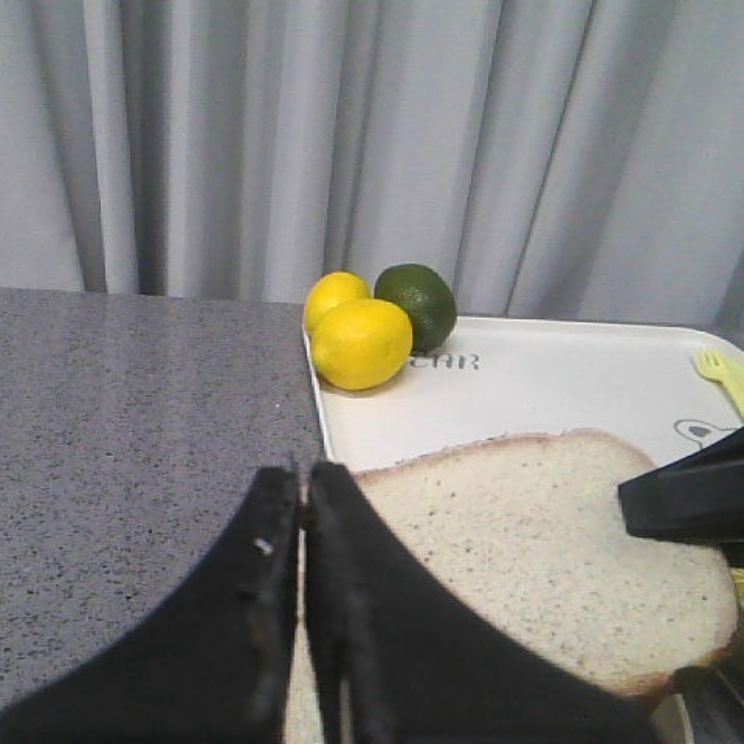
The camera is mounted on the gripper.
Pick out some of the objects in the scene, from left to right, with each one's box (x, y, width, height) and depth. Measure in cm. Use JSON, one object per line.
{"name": "yellow lemon", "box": [304, 271, 66, 62], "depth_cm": 60.1}
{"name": "yellow lemon", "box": [310, 298, 102, 93], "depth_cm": 52.5}

